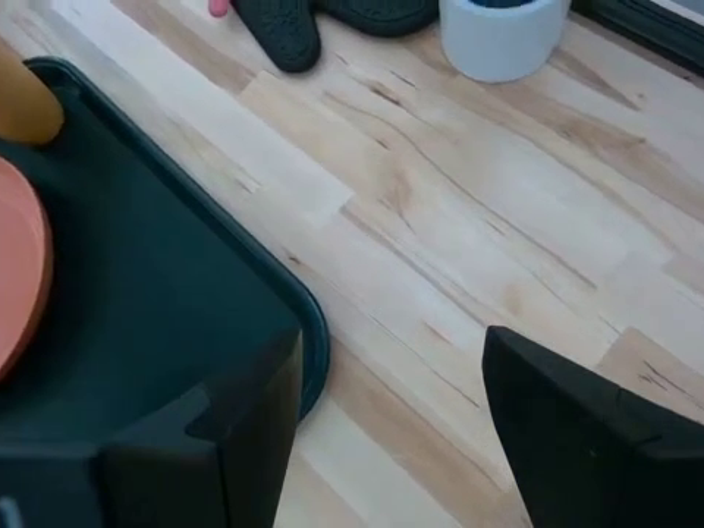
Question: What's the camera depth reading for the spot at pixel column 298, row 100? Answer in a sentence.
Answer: It's roughly 41.8 cm from the lens.

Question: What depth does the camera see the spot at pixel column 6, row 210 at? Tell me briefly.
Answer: Maybe 44.0 cm.

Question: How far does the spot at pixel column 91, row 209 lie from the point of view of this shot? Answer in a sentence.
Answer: That's 43.1 cm.

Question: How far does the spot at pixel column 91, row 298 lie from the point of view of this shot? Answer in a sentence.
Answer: Its depth is about 40.7 cm.

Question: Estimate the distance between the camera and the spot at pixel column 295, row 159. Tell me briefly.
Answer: Looks like 40.4 cm.

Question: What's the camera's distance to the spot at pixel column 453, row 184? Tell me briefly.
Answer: 37.2 cm from the camera.

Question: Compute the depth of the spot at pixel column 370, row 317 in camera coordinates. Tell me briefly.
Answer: Maybe 35.8 cm.

